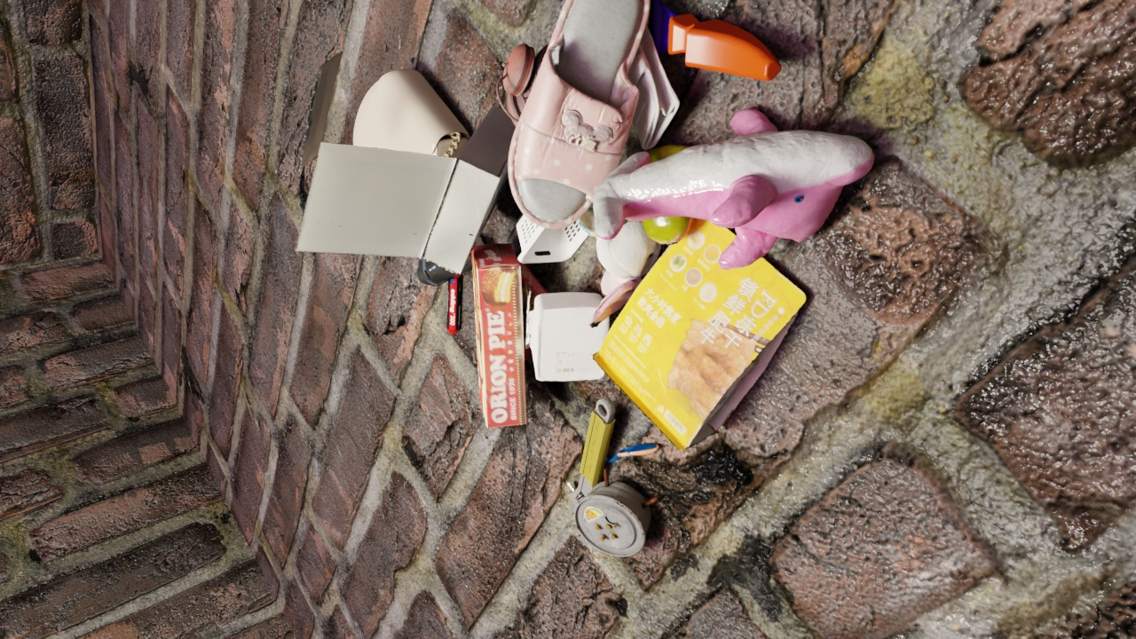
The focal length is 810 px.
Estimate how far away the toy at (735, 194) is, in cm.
78.8
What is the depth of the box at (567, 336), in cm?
108.8
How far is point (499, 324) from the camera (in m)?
1.101
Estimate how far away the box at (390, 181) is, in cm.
100.1
